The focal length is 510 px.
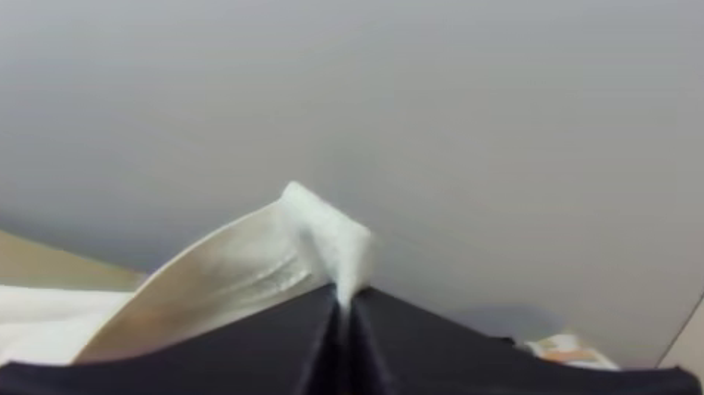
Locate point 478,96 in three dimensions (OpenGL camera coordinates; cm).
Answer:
(14.4, 11.3, -55.3)

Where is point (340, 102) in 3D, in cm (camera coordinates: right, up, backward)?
(-1.3, 10.7, -56.4)

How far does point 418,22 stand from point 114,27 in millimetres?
350

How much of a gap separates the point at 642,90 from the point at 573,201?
0.558ft

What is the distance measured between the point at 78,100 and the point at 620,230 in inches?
29.37

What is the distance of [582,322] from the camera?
729 millimetres

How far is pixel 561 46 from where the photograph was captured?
518 mm

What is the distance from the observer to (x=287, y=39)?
52.8 cm

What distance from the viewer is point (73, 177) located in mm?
627

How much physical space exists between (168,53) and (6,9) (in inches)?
9.68

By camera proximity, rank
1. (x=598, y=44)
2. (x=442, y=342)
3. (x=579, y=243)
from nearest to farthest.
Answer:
1. (x=442, y=342)
2. (x=598, y=44)
3. (x=579, y=243)

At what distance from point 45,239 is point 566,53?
0.771 m

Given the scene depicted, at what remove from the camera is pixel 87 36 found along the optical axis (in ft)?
1.728

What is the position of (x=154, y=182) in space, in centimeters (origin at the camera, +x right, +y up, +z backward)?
(-25.6, 1.8, -62.4)

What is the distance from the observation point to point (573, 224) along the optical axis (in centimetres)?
63.7

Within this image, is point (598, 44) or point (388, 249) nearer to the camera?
point (598, 44)

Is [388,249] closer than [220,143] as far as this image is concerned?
No

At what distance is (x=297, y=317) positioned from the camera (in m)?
0.080

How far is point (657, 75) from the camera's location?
0.526m

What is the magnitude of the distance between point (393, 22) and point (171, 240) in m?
0.413

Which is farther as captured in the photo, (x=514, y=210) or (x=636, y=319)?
(x=636, y=319)

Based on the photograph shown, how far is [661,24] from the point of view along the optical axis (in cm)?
49.3

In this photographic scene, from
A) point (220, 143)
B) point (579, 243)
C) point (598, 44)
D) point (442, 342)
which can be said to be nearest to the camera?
point (442, 342)
